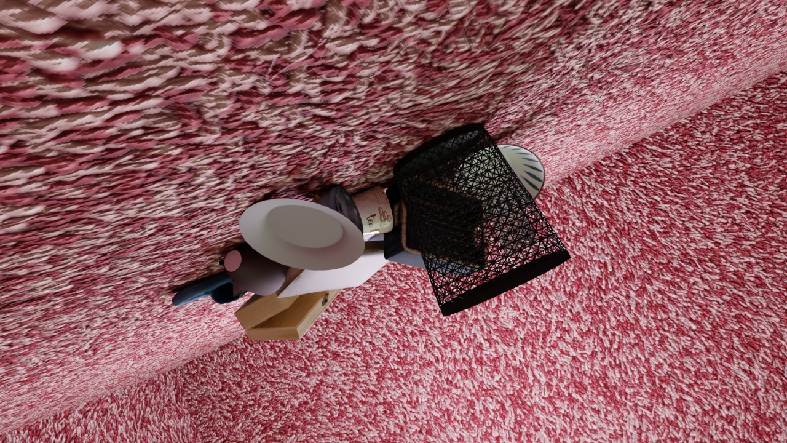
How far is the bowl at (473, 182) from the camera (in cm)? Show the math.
Edges: (455, 175), (545, 173)
True size: about 17.5 cm
Apparent size = sqrt((545 - 455)^2 + (175 - 173)^2) = 90 px
Focal length: about 560 px
Distance from the camera = focal length * true size / apparent size = 560 * 17.5 / 90 = 108.9 cm
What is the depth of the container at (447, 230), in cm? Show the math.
Edges: (383, 247), (484, 247)
True size: about 18.5 cm
Apparent size = 484 - 383 = 101 px
Distance from the camera = focal length * true size / apparent size = 560 * 18.5 / 101 = 102.6 cm
